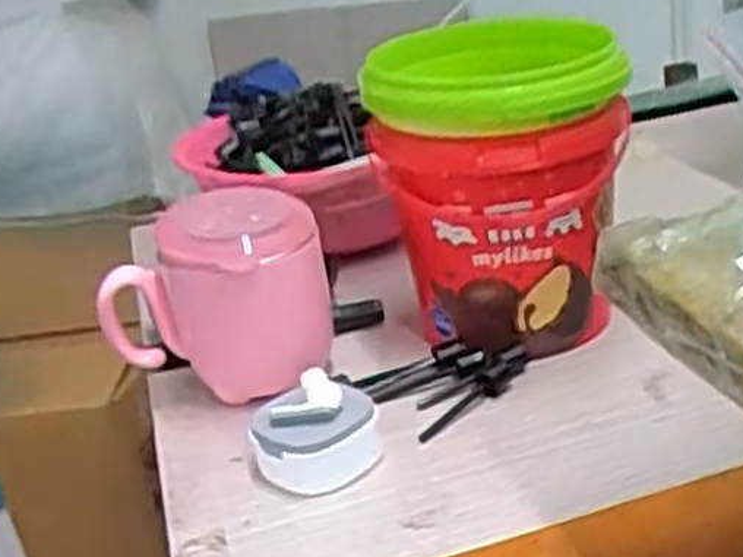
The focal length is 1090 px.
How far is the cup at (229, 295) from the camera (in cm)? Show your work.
Endpoints: (96, 300), (332, 300)
Actual size ≈ 12.3 cm
Size in the image = 332 - 96 = 236 px
Depth = focal length * actual size / size in the image = 1090 * 12.3 / 236 = 56.8 cm
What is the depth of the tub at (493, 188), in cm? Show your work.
Endpoints: (493, 19), (493, 352)
Actual size ≈ 18.1 cm
Size in the image = 352 - 19 = 333 px
Depth = focal length * actual size / size in the image = 1090 * 18.1 / 333 = 59.2 cm
